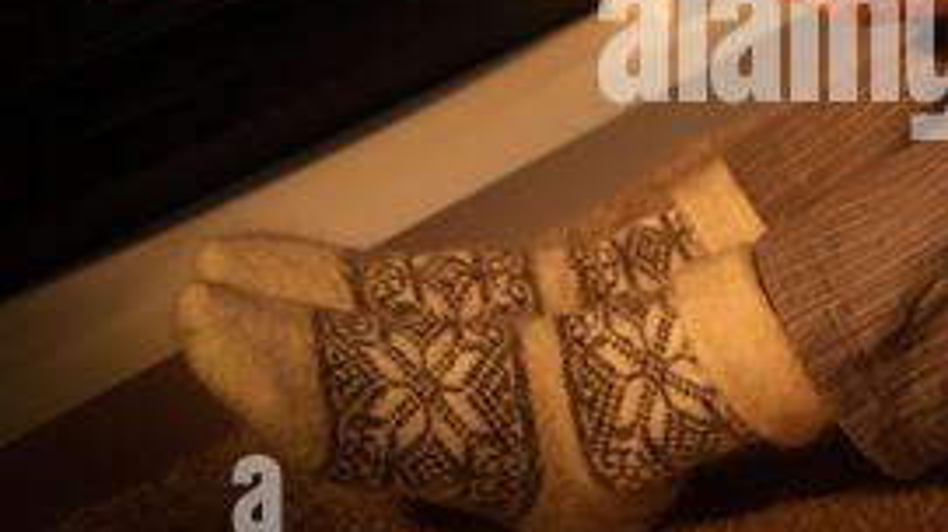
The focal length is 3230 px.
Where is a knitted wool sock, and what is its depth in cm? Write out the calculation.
Location: (515, 397)
Endpoints: (194, 369), (823, 411)
Size in pixels = √((823 − 194)² + (411 − 369)²) = 630 px
Real size ≈ 30.8 cm
Depth = focal length × real size / size in pixels = 3230 × 30.8 / 630 = 157.9 cm
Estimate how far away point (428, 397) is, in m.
1.57
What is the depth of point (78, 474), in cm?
170.1
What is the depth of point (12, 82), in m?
1.69
